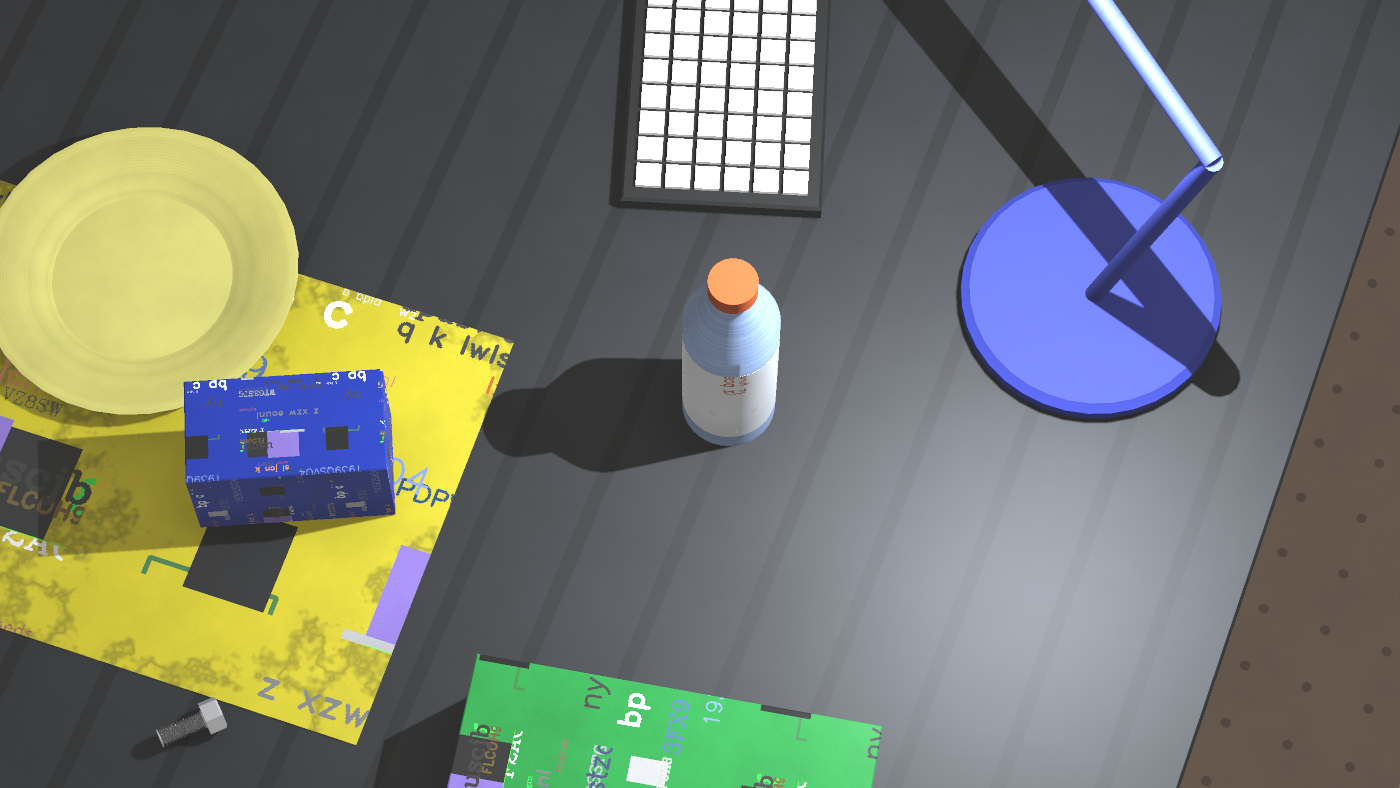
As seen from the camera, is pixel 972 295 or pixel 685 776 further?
pixel 972 295

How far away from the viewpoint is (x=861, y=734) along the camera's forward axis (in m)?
2.105

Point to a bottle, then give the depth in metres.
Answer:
[730,355], 2.127 metres

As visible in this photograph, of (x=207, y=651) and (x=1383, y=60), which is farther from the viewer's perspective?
(x=1383, y=60)

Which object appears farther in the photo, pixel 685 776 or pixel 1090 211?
pixel 1090 211

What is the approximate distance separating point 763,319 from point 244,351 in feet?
1.153

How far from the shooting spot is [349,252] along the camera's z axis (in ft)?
7.546

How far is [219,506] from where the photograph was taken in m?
2.193

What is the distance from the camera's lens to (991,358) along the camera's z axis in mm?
2257

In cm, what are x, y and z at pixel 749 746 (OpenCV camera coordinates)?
(2.9, 20.7, 210.1)

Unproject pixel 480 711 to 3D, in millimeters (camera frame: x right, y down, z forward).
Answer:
(-129, 187, 2108)

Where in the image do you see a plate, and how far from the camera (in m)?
(142,269), 2.289 m

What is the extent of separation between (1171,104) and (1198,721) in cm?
40.8

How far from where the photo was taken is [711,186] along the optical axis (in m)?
2.302

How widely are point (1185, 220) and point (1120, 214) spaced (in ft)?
0.139

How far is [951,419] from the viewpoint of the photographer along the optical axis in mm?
2257

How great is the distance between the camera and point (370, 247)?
2302 millimetres

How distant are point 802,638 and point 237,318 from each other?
0.414 m

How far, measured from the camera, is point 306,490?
2180 mm
